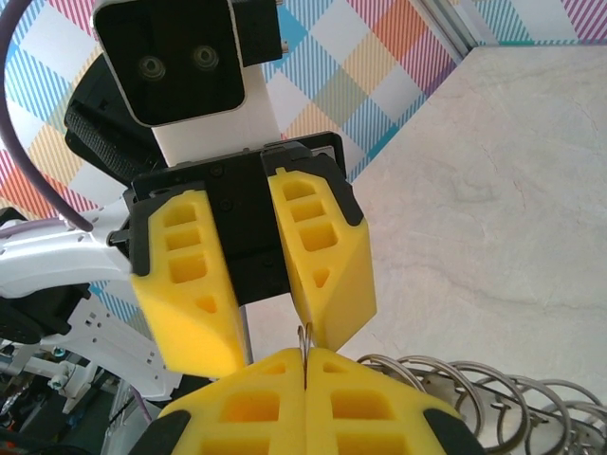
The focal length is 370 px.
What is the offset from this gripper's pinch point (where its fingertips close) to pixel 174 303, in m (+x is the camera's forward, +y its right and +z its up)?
(0.005, -0.034, 0.015)

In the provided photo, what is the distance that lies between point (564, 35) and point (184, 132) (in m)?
0.64

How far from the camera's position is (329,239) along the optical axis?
11.5cm

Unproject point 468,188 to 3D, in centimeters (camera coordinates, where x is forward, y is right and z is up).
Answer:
(51.6, 23.5, 5.7)

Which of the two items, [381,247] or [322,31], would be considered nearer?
[381,247]

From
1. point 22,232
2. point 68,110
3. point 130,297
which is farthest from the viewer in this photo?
point 130,297

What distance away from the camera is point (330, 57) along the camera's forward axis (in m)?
0.72

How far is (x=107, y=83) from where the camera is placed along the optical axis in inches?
7.67

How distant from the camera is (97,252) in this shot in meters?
0.29

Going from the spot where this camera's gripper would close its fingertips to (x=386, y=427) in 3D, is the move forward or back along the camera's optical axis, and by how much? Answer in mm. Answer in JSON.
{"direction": "back", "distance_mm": 35}

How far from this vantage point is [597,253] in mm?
345

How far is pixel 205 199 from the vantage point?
13.0 centimetres

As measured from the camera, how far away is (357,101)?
0.77 metres

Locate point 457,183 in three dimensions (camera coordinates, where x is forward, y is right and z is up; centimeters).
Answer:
(53.8, 23.0, 6.6)

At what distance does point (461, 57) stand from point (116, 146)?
0.78 m

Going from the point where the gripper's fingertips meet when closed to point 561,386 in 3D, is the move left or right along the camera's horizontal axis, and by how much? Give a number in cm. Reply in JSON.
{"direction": "right", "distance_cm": 21.9}

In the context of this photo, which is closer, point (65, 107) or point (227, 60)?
point (227, 60)

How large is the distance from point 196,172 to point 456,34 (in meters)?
0.78

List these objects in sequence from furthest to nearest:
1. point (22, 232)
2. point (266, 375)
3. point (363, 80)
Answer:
point (363, 80) > point (22, 232) > point (266, 375)

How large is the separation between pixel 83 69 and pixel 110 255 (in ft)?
1.72

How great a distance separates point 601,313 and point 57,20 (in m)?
0.83

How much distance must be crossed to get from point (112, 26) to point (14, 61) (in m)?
0.69

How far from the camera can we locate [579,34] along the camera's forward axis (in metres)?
0.52

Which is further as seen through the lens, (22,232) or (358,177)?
(358,177)

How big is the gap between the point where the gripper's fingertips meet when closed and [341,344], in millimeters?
14

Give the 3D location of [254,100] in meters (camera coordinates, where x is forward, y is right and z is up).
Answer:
(0.146, -0.017, 0.051)

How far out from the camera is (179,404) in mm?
66
